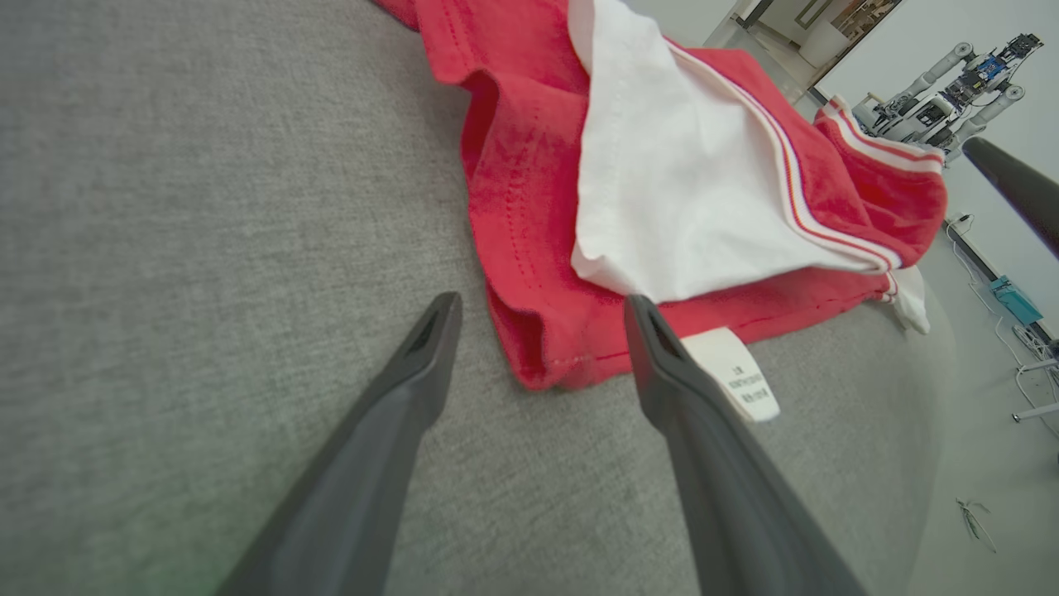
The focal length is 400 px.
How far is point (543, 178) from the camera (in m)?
0.12
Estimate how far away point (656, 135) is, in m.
0.13
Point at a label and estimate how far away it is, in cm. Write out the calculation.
Location: (732, 373)
Edges: (703, 333), (773, 417)
Size in pixels = √((773 − 703)² + (417 − 333)²) = 109 px
True size ≈ 3.3 cm
Distance from the camera = focal length × true size ÷ size in pixels = 400 × 3.3 ÷ 109 = 12.1 cm
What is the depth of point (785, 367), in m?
0.17
